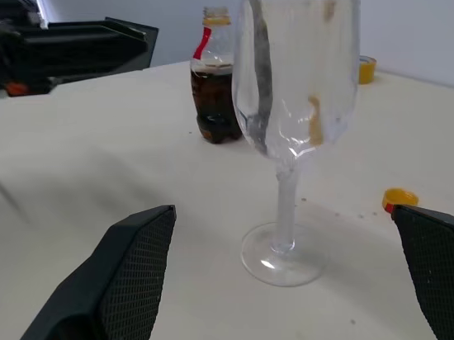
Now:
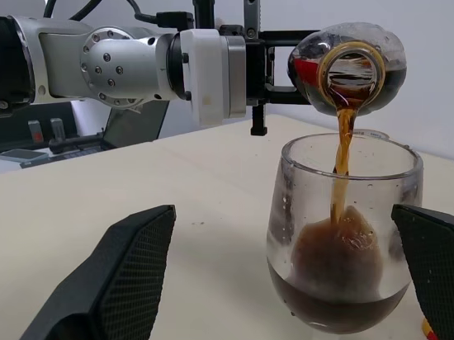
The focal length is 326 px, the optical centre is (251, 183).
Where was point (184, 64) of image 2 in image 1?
out of view
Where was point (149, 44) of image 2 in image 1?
out of view
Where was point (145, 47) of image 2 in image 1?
out of view
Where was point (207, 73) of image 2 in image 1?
out of view
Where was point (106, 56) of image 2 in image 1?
out of view
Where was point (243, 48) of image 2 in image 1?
out of view
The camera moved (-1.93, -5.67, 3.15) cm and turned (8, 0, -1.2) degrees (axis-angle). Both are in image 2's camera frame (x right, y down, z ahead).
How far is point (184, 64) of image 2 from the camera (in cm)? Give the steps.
Match in image 1: out of view, so can't triangulate
Depth by eye: about 18.2 cm
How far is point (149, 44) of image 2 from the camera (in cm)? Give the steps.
Match in image 1: out of view, so can't triangulate
Depth by eye: about 21.4 cm
